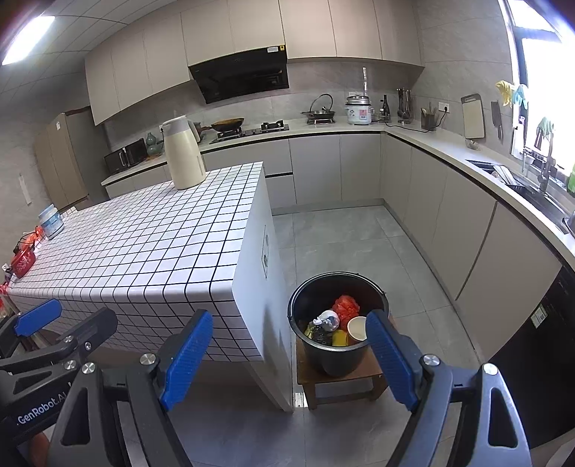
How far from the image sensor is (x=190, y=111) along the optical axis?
208.7 centimetres

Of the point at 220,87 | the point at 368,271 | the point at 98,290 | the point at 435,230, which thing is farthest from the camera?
the point at 220,87

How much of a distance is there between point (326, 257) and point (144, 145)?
2.329 meters

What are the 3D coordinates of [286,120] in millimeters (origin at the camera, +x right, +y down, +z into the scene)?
(-8, -1207, 2228)

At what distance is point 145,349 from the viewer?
1.496 feet

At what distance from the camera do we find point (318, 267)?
158.9cm

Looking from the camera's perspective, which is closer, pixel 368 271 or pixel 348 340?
pixel 348 340

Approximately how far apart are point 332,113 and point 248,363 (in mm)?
2150

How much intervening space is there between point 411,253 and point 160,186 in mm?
1678

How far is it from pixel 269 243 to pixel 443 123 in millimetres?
1960

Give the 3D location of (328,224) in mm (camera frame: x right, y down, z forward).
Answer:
(361, -80, 2016)

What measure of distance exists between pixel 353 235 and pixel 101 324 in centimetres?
186.8

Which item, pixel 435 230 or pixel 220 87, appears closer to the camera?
pixel 435 230

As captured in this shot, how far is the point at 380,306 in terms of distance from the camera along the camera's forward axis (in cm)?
50.9

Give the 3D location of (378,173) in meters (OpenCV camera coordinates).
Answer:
(0.856, -0.573, 1.999)

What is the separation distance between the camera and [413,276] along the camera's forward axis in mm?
1382

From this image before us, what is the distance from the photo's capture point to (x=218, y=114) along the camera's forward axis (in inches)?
84.44

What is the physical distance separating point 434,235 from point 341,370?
1.157 meters

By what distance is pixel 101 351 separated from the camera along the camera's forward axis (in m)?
0.867

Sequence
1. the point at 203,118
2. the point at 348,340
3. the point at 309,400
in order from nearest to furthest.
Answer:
the point at 348,340
the point at 309,400
the point at 203,118

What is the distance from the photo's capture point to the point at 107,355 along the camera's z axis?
88.1 cm

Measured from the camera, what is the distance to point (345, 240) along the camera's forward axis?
180.4 centimetres

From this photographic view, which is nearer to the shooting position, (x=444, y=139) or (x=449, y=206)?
(x=449, y=206)
